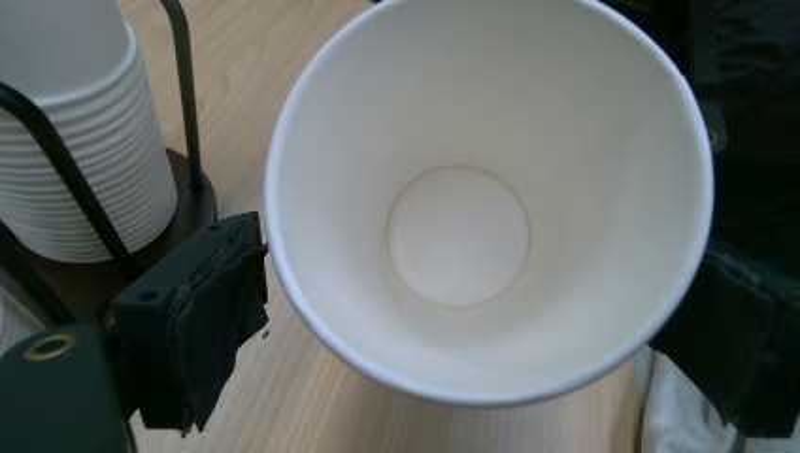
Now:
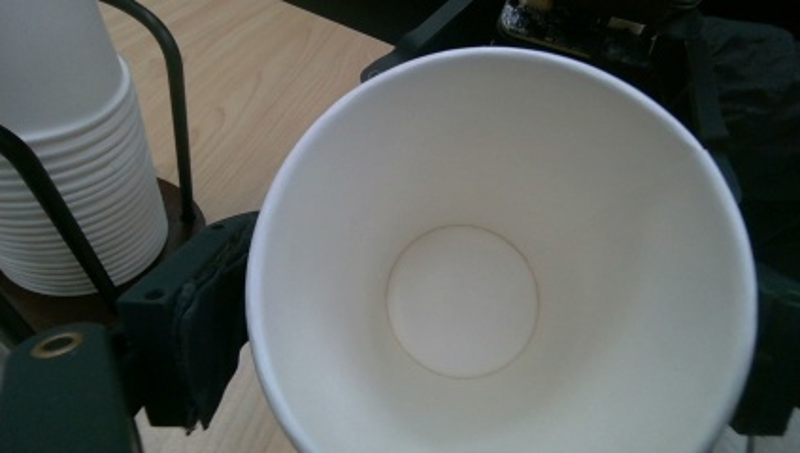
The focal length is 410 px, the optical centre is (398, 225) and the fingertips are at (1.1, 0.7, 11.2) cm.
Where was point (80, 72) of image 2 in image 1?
[88, 36]
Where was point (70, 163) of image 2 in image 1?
[82, 129]
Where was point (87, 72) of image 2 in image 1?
[96, 36]
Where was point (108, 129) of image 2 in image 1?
[117, 95]
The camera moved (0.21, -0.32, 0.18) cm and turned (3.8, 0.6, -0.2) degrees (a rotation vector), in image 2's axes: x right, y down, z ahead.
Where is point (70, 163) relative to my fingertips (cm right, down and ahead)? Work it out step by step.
In image 1: (82, 129)
Lens distortion: small
Corrected for the turn = (82, 129) rotated by (-3.8, -0.6, 0.2) degrees = (80, 156)
Disparity in x = 80 - 70 = 10 px
Pixels from centre = 80 - 398 = -318 px
Depth = (focal length × move right - pixels from centre × move ahead) / disparity = (410 × 0.21 - (-318) × 0.18) / 10 = (86.1 - (-57.24)) / 10 = 143.34 / 10 = 14.3 cm
Right of the camera ≈ -11.6 cm
Down from the camera ≈ -2.2 cm
Offset = (right, down, depth) - fingertips = (-11.6, -2.2, 14.3) - (1.1, 0.7, 11.2) = (-12.7, -2.9, 3.1) cm
Between the fingers? no
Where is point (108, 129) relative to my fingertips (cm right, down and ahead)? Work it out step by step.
In image 1: (117, 95)
Lens distortion: small
Corrected for the turn = (117, 95) rotated by (-3.8, -0.6, 0.2) degrees = (116, 123)
Disparity in x = 116 - 108 = 8 px, too small to triangulate
Depth ≈ 15.6 cm
Right of the camera ≈ -11.2 cm
Down from the camera ≈ -3.7 cm
Offset = (right, down, depth) - fingertips = (-11.2, -3.7, 15.6) - (1.1, 0.7, 11.2) = (-12.3, -4.4, 4.4) cm
Between the fingers? no
